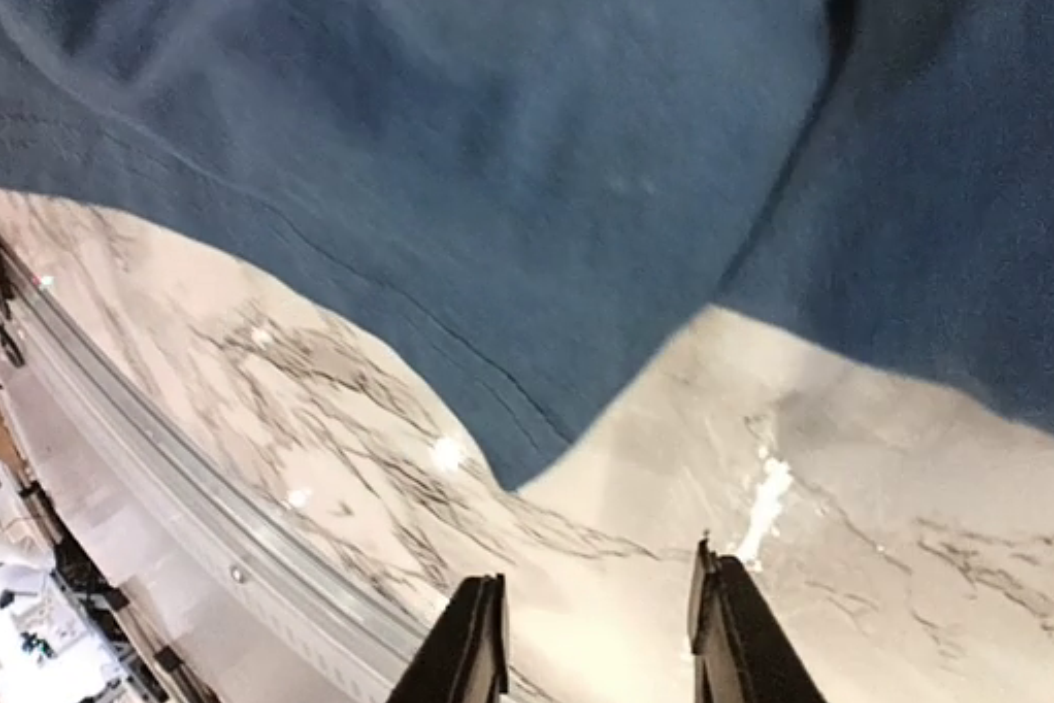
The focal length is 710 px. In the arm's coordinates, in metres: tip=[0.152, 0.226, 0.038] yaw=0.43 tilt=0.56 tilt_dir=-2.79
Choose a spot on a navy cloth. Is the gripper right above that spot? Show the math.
Navy cloth: pixel (780, 15)
Spot straight below the gripper: (672, 487)
Offset right in the picture ≈ 0.010 m
Offset up in the picture ≈ 0.078 m
Picture right, in the arm's axes = (cos(yaw), sin(yaw)) = (cos(0.43), sin(0.43)) = (0.909, 0.417)
Picture up, in the arm's axes = (-sin(yaw), cos(yaw)) = (-0.417, 0.909)
Move = offset right × picture right + offset up × picture up = 0.010 × (0.909, 0.417) + 0.078 × (-0.417, 0.909) = (-0.023, 0.075) m
Target = tip + move = (0.152, 0.226) + (-0.023, 0.075) = (0.129, 0.301) m
Distance to move = √((-0.023)² + 0.075²) = 0.078 m
Lined up (within 0.02 m)? 0.078 ≥ 0.02, so no
